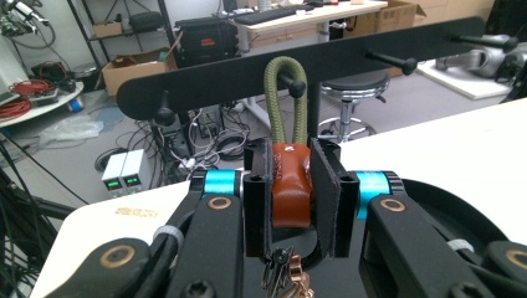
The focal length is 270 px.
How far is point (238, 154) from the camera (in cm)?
148.8
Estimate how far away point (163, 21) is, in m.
2.418
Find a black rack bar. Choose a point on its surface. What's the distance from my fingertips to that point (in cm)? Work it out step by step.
Where the fingertips would meet: pixel (286, 166), depth ≈ 11.4 cm
Black rack bar: pixel (348, 56), depth ≈ 17.5 cm
Ahead = object depth − fingertip depth = 17.5 − 11.4 = 6.1 cm
Right of the fingertips ≈ 4.6 cm
Down from the fingertips ≈ -6.8 cm
Total distance = √(ahead² + right² + down²) = √(6.1² + 4.6² + (-6.8)²) = 10.2 cm
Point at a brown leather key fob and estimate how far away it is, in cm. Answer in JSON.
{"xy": [292, 191], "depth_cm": 9.3}
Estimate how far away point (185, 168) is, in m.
1.419
